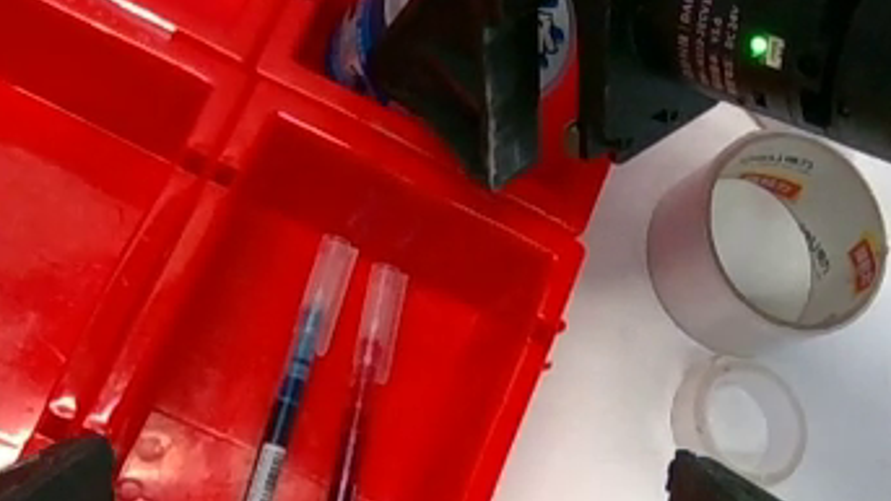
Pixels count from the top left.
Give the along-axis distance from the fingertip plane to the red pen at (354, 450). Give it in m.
0.129 m

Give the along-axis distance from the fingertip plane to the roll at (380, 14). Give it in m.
0.208 m

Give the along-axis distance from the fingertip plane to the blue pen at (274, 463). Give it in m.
0.119 m

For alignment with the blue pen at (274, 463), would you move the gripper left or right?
left

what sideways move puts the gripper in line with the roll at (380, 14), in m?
0.010 m to the left

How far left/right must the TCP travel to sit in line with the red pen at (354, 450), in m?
0.020 m to the left

